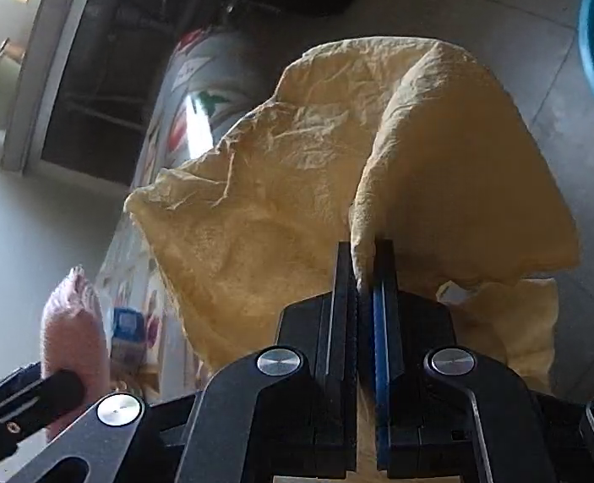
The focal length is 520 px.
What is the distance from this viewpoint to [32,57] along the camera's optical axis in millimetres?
1175

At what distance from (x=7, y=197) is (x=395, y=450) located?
1.37 m

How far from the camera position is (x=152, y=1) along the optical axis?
1.43 meters

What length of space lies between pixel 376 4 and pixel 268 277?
3.925 feet

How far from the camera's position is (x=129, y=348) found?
1.587 ft

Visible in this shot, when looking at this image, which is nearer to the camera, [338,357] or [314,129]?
[338,357]

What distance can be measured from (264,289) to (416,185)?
48mm

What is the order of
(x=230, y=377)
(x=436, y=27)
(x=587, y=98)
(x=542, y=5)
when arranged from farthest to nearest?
(x=436, y=27) → (x=542, y=5) → (x=587, y=98) → (x=230, y=377)

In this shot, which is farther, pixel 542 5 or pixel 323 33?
pixel 323 33

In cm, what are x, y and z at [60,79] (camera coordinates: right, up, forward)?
(-64.4, 39.3, 124.0)

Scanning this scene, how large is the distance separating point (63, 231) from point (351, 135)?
1.25 m

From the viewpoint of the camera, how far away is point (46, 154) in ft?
4.57

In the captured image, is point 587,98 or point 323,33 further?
point 323,33

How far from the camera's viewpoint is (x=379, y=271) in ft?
0.35

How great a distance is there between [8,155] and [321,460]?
1.48 m

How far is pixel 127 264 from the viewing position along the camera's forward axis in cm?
68.5

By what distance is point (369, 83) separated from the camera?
0.14 m

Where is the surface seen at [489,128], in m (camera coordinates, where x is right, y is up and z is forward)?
(0.046, 0.026, 0.116)

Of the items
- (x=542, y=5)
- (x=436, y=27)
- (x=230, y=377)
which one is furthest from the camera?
(x=436, y=27)

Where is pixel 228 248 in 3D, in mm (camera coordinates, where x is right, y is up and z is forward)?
(-19, -2, 145)

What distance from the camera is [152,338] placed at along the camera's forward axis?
459 millimetres

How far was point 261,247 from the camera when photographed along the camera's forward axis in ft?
0.47

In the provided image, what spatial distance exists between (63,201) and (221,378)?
1.39m
